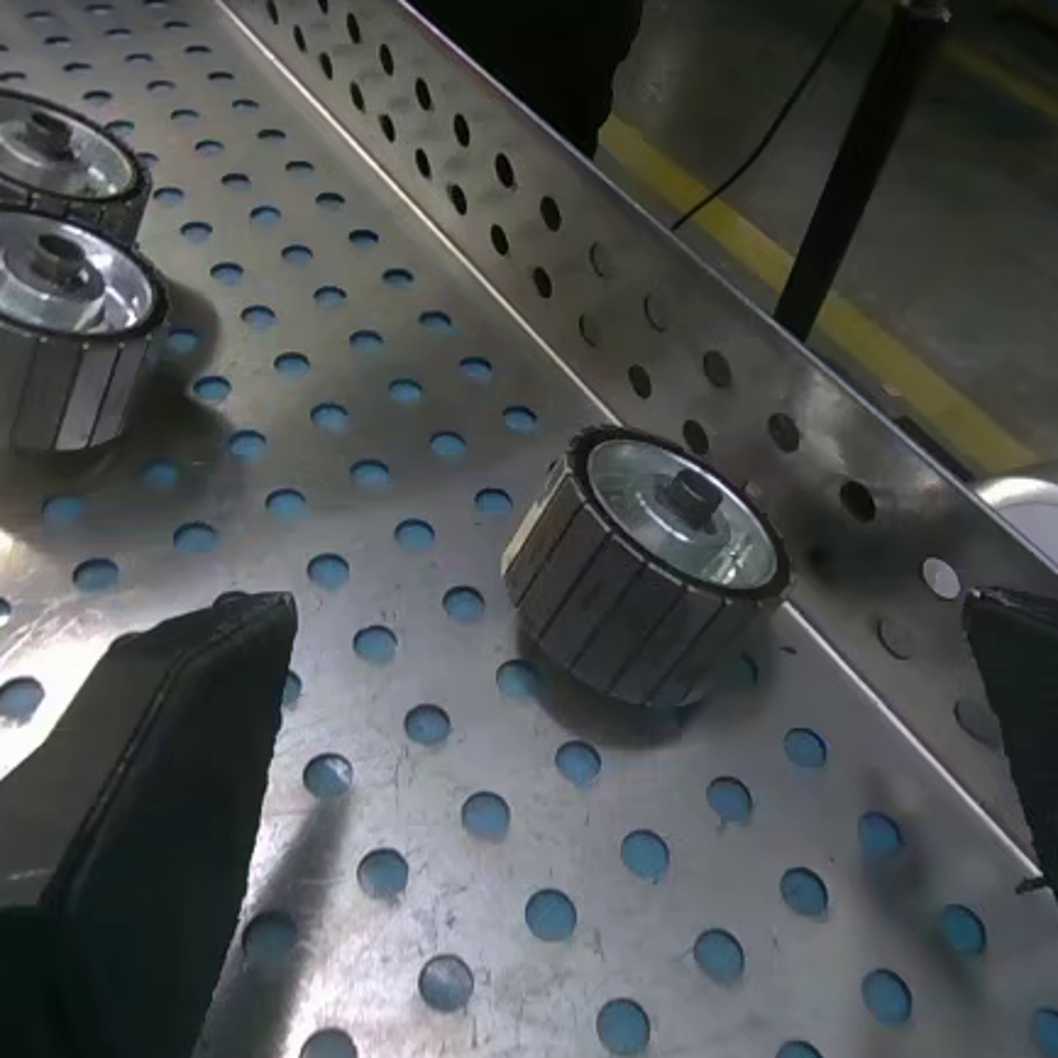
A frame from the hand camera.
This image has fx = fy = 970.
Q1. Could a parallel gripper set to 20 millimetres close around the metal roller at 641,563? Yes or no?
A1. no

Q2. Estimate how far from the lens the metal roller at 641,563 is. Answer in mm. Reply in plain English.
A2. I'd say 129 millimetres.

